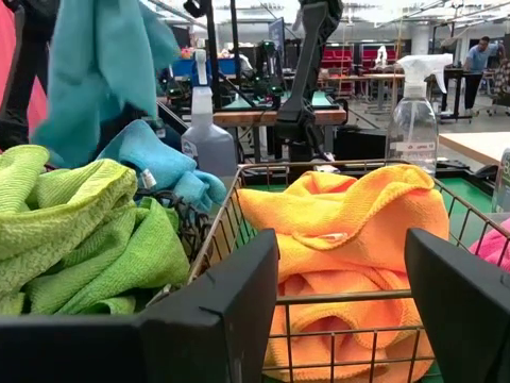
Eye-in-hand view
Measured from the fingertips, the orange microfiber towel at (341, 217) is 0.20 m away.
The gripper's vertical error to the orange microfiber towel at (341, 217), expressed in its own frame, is 0.07 m down.
